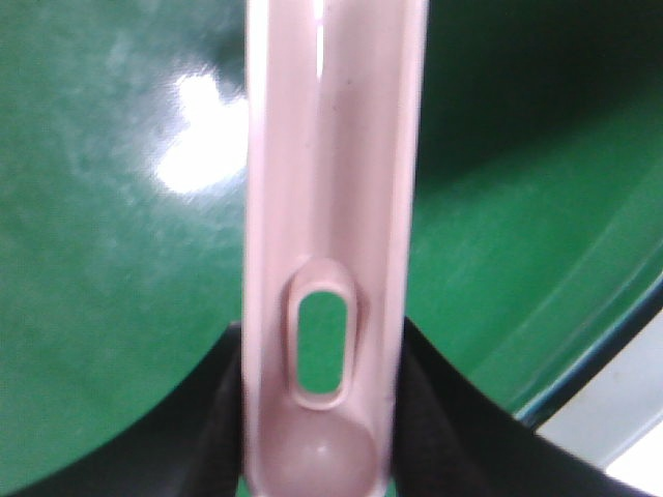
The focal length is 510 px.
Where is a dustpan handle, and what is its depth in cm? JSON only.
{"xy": [332, 186], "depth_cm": 11.4}
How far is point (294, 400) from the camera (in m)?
0.082
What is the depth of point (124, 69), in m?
0.166
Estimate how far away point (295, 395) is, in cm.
8.3
